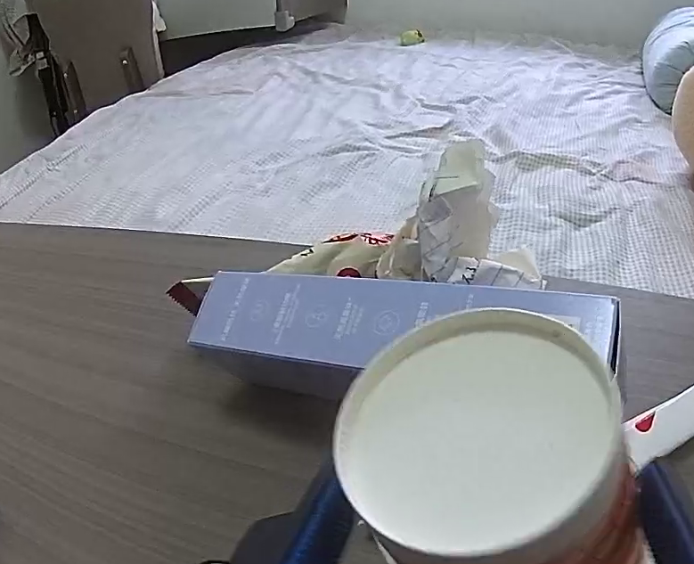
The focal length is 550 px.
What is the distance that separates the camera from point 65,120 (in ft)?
5.222

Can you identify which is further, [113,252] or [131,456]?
[113,252]

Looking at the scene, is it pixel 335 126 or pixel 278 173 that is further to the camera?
pixel 335 126

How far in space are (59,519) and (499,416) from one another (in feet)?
0.610

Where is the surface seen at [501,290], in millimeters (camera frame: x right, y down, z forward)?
(44, 2, 154)

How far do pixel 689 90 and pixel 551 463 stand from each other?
64.8cm

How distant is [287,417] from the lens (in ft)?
0.709

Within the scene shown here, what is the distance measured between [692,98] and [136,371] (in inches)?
25.17

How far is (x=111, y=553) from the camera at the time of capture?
17.1cm

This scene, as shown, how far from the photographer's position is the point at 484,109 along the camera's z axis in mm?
844

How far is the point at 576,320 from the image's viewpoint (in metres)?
0.137

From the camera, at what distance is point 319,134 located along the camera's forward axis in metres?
0.792

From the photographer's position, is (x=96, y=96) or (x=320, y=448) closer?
(x=320, y=448)

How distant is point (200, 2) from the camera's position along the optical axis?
144.3 cm

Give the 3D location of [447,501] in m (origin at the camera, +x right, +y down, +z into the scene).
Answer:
(0.016, 0.036, 0.084)

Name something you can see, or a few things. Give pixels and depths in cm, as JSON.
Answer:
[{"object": "chair", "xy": [93, 22], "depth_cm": 129.4}, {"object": "grey wood table", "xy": [93, 379], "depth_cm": 25.1}, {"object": "pale blue carton", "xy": [351, 325], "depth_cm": 17.1}, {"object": "bed", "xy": [315, 129], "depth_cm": 80.8}, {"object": "snack wrapper", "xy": [342, 254], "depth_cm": 24.2}]

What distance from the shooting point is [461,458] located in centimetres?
8.9

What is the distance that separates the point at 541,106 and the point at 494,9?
86.5cm
